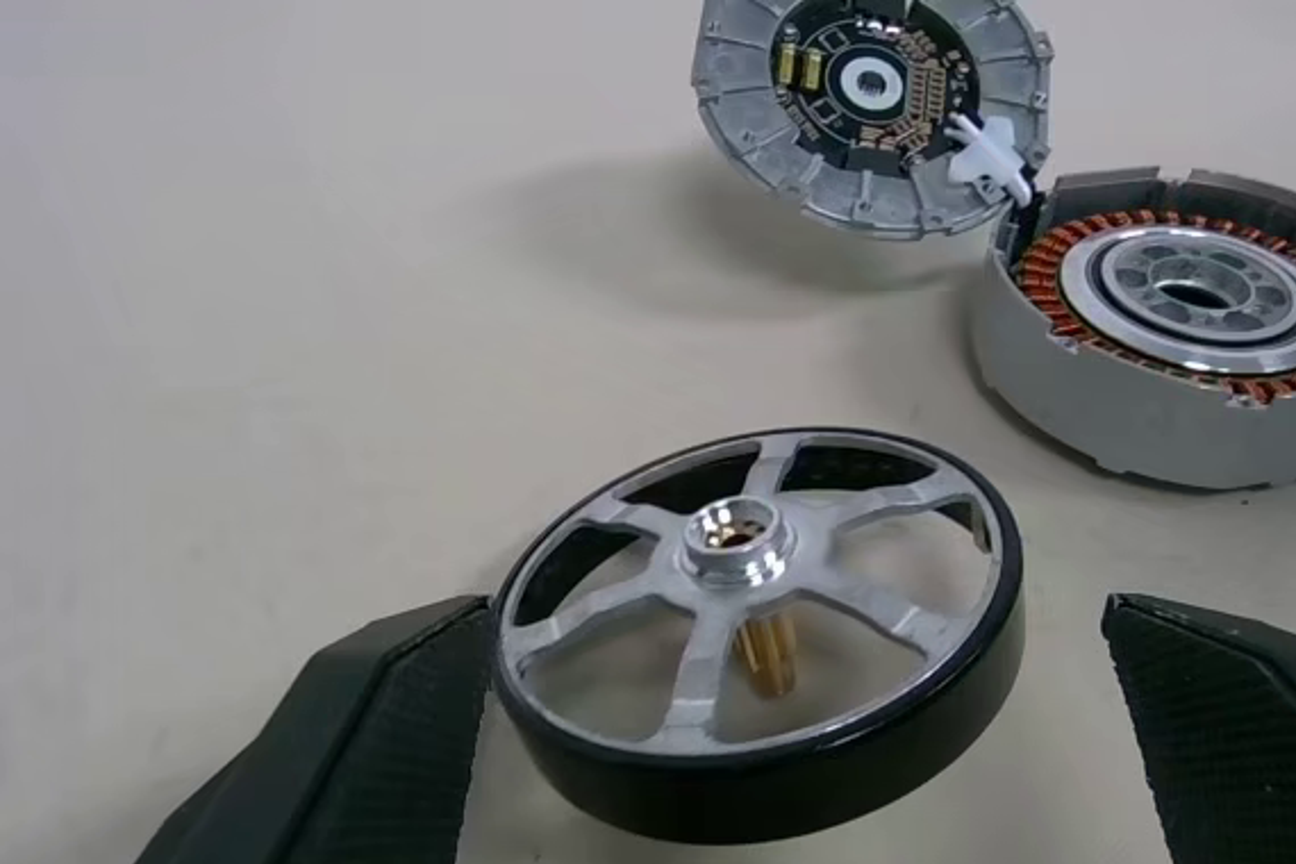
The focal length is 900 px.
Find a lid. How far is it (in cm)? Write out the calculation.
Location: (842, 103)
Edge pixels: (703, 119), (1047, 119)
Size in pixels = 1047 - 703 = 344 px
Real size: about 8.5 cm
Depth = focal length * real size / size in pixels = 900 * 8.5 / 344 = 22.2 cm
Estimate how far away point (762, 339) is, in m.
0.22
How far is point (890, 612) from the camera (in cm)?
11.9
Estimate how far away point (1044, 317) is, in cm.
17.8
